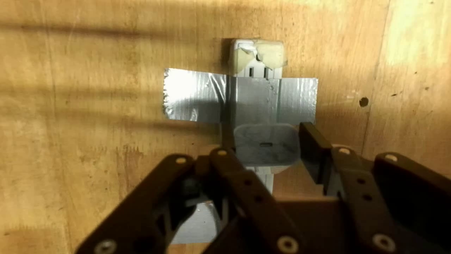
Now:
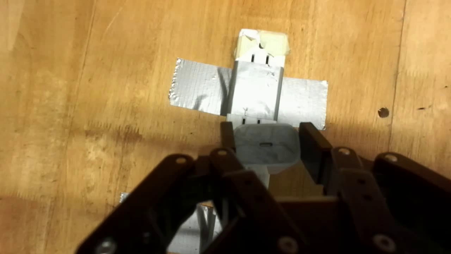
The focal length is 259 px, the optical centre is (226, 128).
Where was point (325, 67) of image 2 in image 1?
[315, 64]
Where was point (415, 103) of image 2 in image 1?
[390, 90]
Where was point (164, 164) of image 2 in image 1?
on the gripper
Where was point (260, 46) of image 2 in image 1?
[258, 59]
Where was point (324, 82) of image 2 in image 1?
[314, 79]
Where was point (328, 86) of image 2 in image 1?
[318, 82]
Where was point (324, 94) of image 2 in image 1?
[315, 90]
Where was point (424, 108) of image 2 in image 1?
[396, 94]
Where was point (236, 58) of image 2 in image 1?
[234, 74]
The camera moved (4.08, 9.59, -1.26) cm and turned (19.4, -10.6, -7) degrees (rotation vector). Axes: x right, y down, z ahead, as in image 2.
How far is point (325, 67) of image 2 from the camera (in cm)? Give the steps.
In image 1: (315, 64)
Lens distortion: small
Without the rotation = (315, 64) rotated by (-19.4, 10.6, 7) degrees = (373, 167)
Disparity in y = 167 - 67 = 100 px
Pixels from centre = 167 - 128 = 39 px
Depth = (focal length * move down - pixels from centre * move ahead) / disparity = (259 * 9.59 - 39 * (-1.26)) / 100 = (2483.81 - (-49.14)) / 100 = 2532.95 / 100 = 25.3 cm
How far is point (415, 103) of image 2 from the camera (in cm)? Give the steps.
In image 1: (390, 90)
Lens distortion: small
Without the rotation = (390, 90) rotated by (-19.4, 10.6, 7) degrees = (471, 207)
Disparity in y = 207 - 103 = 104 px
Pixels from centre = 207 - 128 = 79 px
Depth = (focal length * move down - pixels from centre * move ahead) / disparity = (259 * 9.59 - 79 * (-1.26)) / 104 = (2483.81 - (-99.54)) / 104 = 2583.35 / 104 = 24.8 cm
